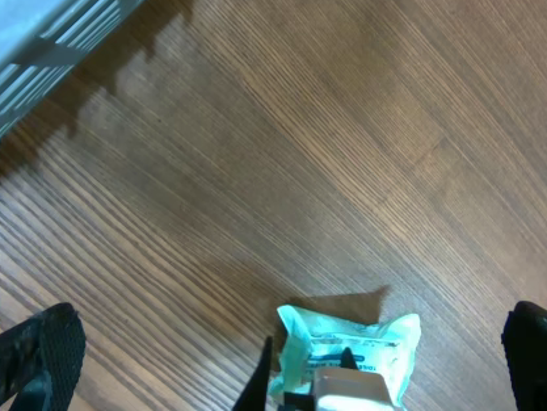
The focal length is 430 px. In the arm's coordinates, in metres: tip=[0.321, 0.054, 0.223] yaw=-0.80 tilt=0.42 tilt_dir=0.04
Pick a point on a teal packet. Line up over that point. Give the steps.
Teal packet: pixel (381, 343)
Going straight down, the gripper lands at: (205, 175)
Offset right in the picture ≈ 0.139 m
Offset up in the picture ≈ -0.142 m
Picture right, in the arm's axes = (cos(yaw), sin(yaw)) = (cos(-0.80), sin(-0.80)) = (0.697, -0.717)
Picture up, in the arm's axes = (-sin(yaw), cos(yaw)) = (0.717, 0.697)
Move = offset right * picture right + offset up * picture up = 0.139 * (0.697, -0.717) + (-0.142) * (0.717, 0.697) = (-0.005, -0.199) m
New position = tip + move = (0.321, 0.054) + (-0.005, -0.199) = (0.316, -0.145) m
Distance to move = sqrt((-0.005)^2 + (-0.199)^2) = 0.199 m
Lined up to begin with (within 0.02 m)? 0.199 >= 0.02, so no
